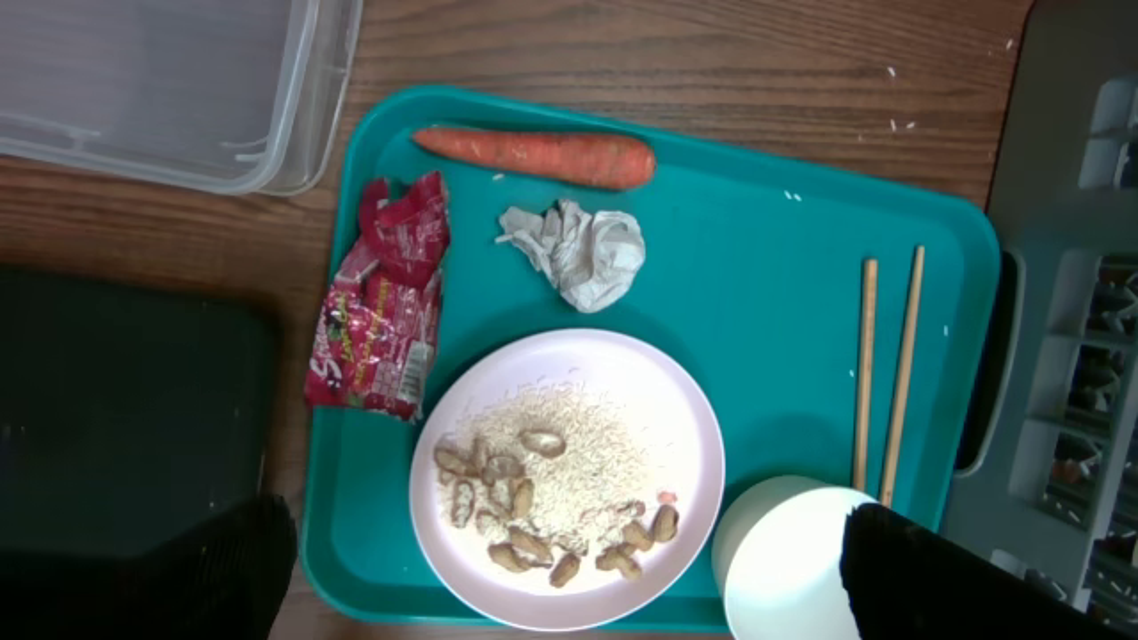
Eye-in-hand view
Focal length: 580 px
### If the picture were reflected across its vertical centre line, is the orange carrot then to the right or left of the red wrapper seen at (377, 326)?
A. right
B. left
B. left

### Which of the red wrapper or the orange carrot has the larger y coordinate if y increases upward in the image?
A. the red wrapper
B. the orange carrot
B. the orange carrot

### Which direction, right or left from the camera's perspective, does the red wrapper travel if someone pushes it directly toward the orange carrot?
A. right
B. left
A. right

